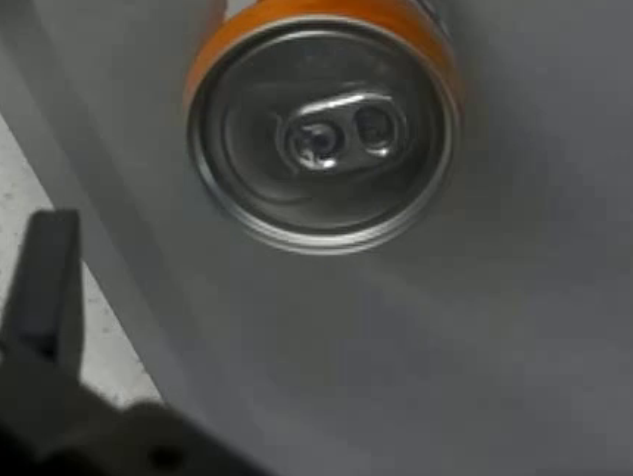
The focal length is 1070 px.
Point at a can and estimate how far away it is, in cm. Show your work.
Pixel: (326, 77)
Edge pixels: (193, 61), (454, 61)
Apparent size = 454 - 193 = 261 px
Actual size ≈ 5.0 cm
Distance = focal length * actual size / apparent size = 1070 * 5.0 / 261 = 20.5 cm
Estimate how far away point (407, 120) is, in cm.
20.9
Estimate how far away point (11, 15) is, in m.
0.315
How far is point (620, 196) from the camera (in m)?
0.323
